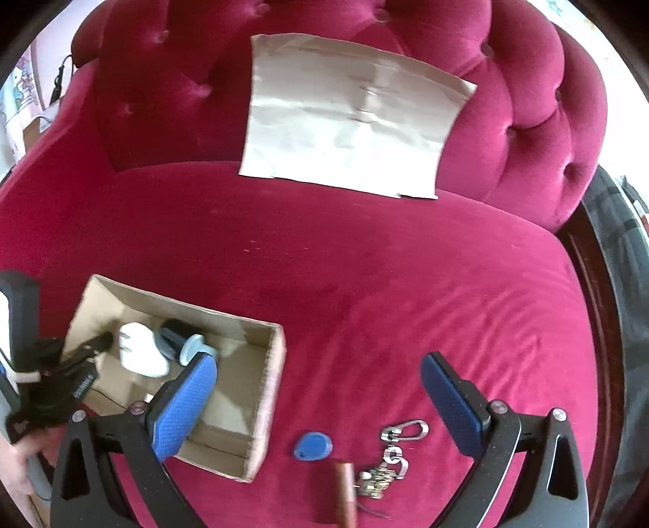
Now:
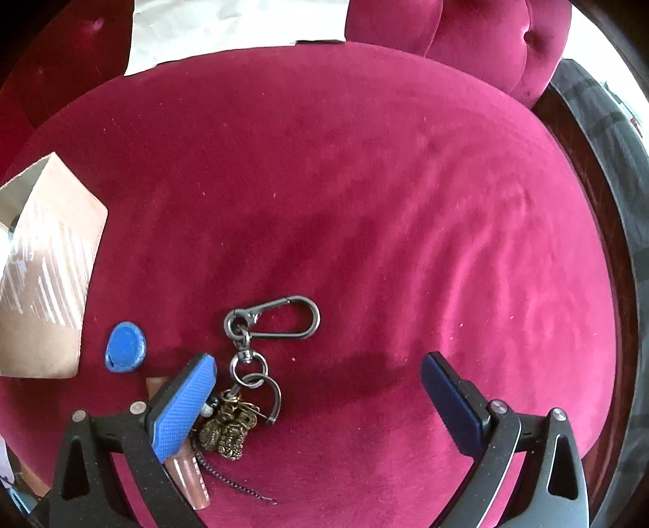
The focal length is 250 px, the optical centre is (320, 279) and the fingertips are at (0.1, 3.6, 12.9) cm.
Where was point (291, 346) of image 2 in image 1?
[413, 443]
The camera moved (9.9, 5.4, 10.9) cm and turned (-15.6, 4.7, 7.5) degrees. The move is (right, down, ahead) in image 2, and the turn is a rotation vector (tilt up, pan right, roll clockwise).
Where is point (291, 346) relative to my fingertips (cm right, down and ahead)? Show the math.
In image 1: (413, 443)
Lens distortion: too large to triangulate
Estimated depth ≈ 11.4 cm
Right of the camera = (x - centre x) * depth / focal length = (291 - 320) * 11.4 / 250 = -1.3 cm
Down from the camera = (y - centre y) * depth / focal length = (346 - 279) * 11.4 / 250 = 3.1 cm
Offset = (right, down, depth) - fingertips = (-1.3, 3.1, 11.4) - (0.1, 3.6, 12.9) = (-1.4, -0.5, -1.5) cm
Between the fingers? yes
